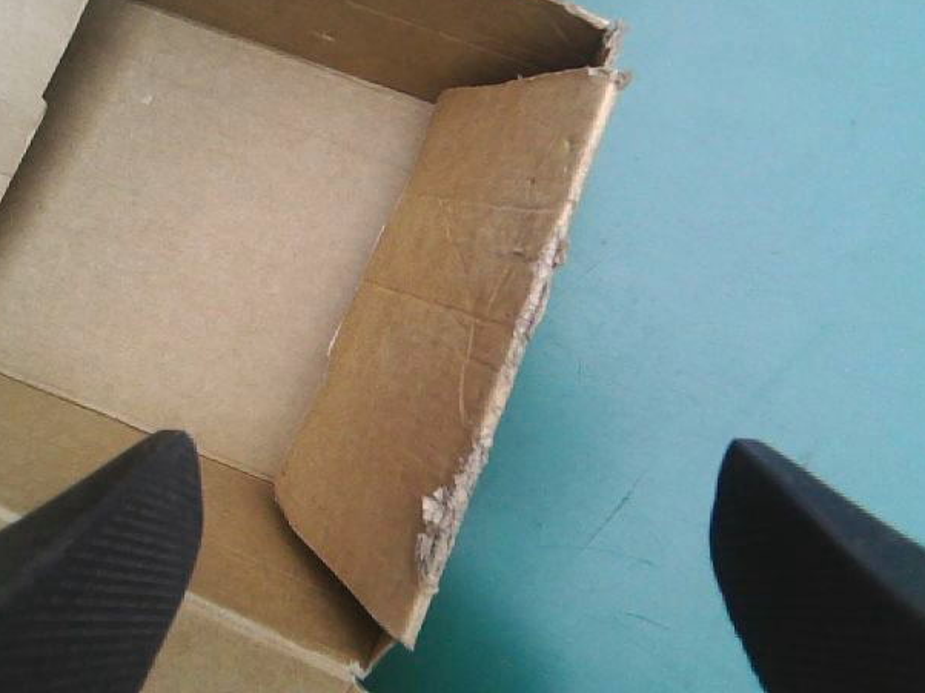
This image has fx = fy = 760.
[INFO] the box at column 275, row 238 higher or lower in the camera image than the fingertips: higher
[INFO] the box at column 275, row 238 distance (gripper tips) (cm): 21.5
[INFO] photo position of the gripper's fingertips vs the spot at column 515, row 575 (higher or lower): higher
